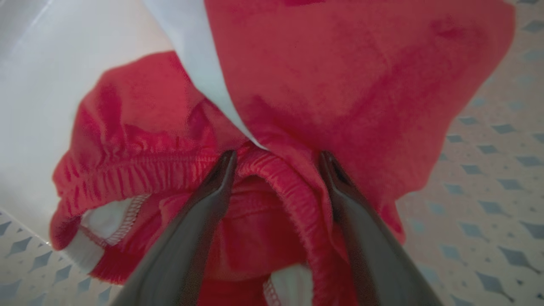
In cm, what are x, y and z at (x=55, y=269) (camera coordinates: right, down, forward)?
(-12.7, 6.2, 11.2)

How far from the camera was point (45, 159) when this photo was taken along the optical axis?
13.3 centimetres

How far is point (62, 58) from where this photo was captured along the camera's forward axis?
0.12 m

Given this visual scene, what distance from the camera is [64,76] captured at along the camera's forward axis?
0.12m

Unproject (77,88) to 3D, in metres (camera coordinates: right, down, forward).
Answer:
(-0.125, -0.048, 0.126)

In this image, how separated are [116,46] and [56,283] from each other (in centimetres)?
14.3

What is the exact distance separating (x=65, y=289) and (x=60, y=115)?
10.7cm

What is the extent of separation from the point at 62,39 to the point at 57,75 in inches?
0.88

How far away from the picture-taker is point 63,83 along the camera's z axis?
4.86 inches

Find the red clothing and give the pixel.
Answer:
[339, 77]

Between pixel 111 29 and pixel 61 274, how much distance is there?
0.488 ft

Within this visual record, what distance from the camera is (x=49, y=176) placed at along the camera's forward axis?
0.435 ft

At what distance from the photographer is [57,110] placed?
5.02 inches

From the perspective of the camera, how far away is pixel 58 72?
0.397ft

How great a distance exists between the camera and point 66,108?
128mm
